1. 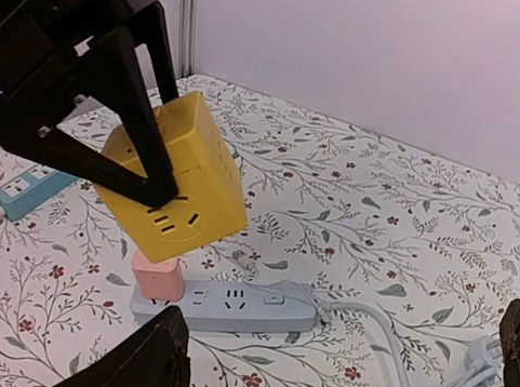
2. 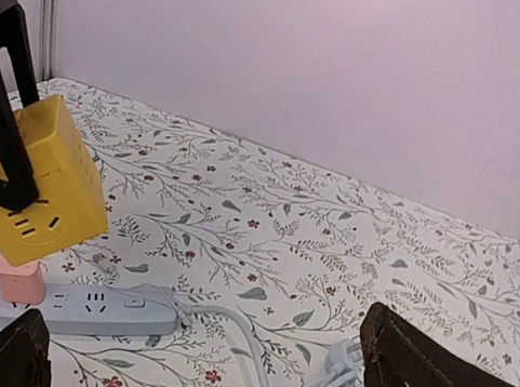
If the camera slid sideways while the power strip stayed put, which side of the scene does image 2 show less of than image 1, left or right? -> left
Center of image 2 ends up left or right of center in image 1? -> right
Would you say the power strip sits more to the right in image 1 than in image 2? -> yes
